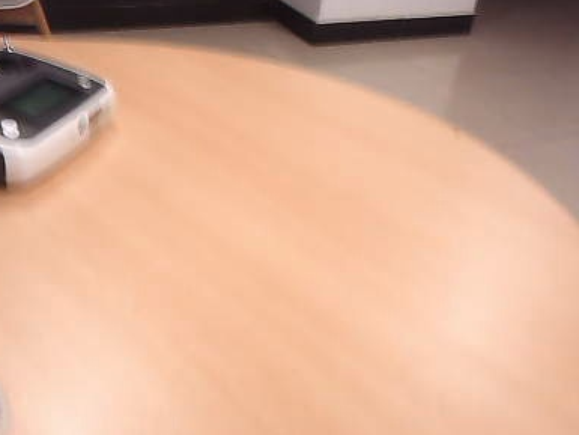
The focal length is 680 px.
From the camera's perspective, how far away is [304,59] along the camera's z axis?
321.6 centimetres

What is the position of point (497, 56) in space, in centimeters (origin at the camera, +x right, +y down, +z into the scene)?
(102.7, -80.2, 351.7)

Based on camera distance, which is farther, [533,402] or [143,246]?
[143,246]

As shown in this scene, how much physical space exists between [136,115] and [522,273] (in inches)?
15.11

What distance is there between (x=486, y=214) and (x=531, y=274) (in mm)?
82

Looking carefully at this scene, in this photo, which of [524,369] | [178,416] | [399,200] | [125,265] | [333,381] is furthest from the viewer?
[399,200]

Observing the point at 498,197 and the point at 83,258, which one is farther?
the point at 498,197

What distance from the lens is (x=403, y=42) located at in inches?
140.35

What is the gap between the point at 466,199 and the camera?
60.3 centimetres

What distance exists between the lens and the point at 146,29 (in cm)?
335.4

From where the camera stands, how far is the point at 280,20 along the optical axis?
11.896ft

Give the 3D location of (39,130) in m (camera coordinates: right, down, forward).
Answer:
(-0.199, -0.070, 0.530)

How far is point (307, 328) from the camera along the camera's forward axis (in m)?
0.429

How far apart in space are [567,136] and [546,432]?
259.7cm

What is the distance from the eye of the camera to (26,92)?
1.887 ft

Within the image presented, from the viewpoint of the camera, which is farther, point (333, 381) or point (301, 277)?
point (301, 277)

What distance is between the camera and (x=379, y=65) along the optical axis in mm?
3238

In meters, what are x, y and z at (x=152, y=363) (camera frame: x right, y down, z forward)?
(-0.078, 0.083, 0.385)

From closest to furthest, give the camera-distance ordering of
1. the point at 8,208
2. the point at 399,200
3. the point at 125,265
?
the point at 125,265
the point at 8,208
the point at 399,200

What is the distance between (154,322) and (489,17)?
4.122m

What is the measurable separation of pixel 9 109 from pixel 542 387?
1.440 ft

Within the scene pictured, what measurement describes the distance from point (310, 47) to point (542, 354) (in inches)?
121.12

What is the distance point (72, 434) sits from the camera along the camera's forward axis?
1.101 ft
